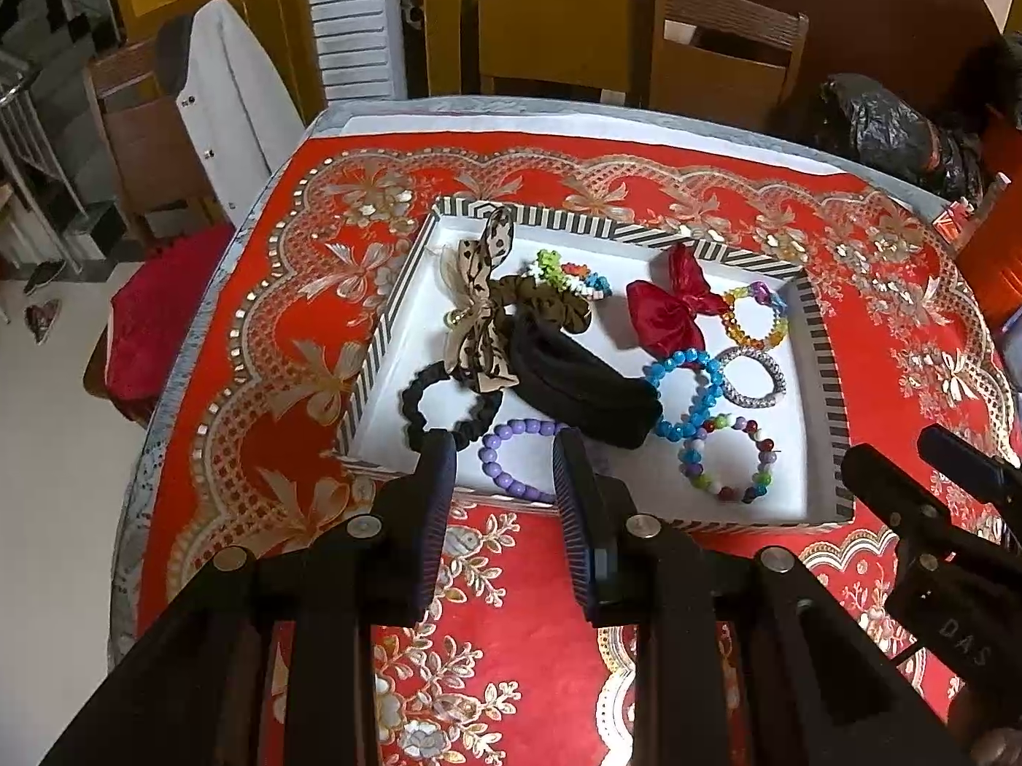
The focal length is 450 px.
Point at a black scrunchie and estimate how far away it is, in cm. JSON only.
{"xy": [564, 381], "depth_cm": 25.9}
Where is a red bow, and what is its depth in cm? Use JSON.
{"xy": [661, 315], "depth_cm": 30.5}
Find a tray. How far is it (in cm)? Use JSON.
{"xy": [807, 424], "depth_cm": 28.3}
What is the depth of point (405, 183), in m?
0.43
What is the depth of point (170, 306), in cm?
72.8
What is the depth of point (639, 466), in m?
0.27
